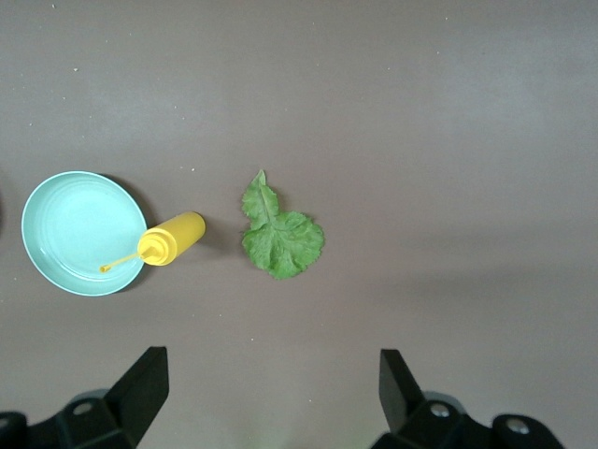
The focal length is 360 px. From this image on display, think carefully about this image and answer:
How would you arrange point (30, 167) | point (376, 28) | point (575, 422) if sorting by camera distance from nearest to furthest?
1. point (376, 28)
2. point (30, 167)
3. point (575, 422)

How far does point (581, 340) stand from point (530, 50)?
465mm

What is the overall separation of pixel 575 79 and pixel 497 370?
1.535 feet

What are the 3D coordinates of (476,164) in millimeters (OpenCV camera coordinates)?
(262, -93, 541)

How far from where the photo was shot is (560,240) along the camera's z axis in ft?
1.83

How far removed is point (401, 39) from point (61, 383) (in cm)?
79.9

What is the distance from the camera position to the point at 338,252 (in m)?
0.57

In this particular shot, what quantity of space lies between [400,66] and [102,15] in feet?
1.43

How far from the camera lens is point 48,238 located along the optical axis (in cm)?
57.5

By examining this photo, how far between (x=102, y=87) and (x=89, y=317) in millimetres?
376

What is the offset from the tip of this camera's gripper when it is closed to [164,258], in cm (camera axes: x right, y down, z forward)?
(-15.0, -2.1, 26.0)

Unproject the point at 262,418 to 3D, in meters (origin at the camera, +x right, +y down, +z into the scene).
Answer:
(-0.070, 0.342, 0.638)

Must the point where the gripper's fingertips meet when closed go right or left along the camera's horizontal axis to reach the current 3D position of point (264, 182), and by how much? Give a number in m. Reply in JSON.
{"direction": "left", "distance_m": 0.045}

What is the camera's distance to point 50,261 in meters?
0.58

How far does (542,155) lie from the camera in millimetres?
535

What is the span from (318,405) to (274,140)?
1.494ft

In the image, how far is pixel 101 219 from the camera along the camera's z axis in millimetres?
570

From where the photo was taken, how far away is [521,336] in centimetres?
59.1

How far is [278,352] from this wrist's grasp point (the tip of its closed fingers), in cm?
47.4

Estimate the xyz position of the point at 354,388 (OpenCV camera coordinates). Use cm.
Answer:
(9.2, 28.0, 62.0)

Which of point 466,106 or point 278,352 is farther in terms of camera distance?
point 278,352

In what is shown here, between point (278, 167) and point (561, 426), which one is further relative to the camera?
point (561, 426)

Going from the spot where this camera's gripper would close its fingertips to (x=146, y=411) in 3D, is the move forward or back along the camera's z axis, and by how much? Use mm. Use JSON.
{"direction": "back", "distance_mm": 35}

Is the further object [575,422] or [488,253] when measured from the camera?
[575,422]

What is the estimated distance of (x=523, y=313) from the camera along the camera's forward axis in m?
0.58

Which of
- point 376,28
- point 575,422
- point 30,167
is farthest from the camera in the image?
point 575,422

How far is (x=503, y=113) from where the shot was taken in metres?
0.53
